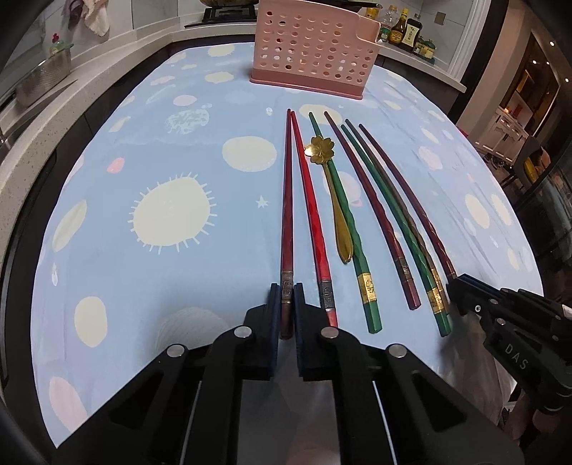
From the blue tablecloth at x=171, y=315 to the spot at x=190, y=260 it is 3.7 cm.
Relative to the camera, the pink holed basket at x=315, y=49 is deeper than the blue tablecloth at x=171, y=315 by 11.8 cm.
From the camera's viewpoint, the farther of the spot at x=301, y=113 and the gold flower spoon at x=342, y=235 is the spot at x=301, y=113.
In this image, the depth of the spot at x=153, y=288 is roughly 11.6 cm.
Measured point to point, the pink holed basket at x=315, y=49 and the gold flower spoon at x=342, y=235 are 26.9 cm apart.
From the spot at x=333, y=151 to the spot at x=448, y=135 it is 31.5 cm.
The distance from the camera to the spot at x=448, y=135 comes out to 30.7 cm.
